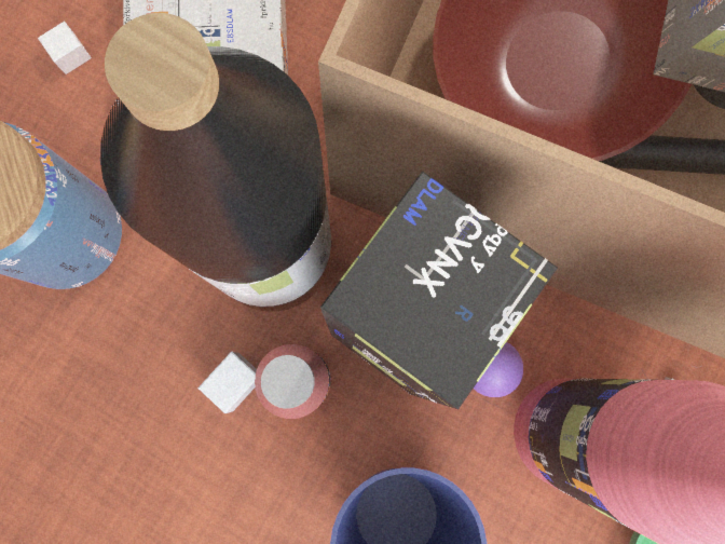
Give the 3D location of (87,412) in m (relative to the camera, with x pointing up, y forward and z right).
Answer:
(-0.100, 0.485, -0.194)

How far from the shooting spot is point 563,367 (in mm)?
498

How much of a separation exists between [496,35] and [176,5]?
0.754 feet

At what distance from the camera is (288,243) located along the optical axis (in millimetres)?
300

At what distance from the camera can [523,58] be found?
504mm

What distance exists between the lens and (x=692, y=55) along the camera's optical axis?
35.2cm

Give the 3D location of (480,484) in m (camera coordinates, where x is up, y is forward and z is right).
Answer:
(-0.149, 0.484, 0.083)

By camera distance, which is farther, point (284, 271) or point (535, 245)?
point (535, 245)

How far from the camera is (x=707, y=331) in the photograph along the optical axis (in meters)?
0.453

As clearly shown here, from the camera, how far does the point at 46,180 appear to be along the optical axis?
384 mm

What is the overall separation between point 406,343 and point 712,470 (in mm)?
125

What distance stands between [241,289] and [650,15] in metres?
0.337

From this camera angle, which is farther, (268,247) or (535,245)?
(535,245)

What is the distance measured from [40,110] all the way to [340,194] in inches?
9.31

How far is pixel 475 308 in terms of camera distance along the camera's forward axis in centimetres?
28.7

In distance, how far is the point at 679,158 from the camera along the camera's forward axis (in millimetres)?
495

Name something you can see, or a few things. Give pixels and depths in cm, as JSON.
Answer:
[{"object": "bottle", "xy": [292, 381], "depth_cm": 39.2}, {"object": "block", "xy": [230, 382], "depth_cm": 45.7}, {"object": "bowl", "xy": [559, 68], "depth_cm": 49.9}]

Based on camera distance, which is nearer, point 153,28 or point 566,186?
point 153,28
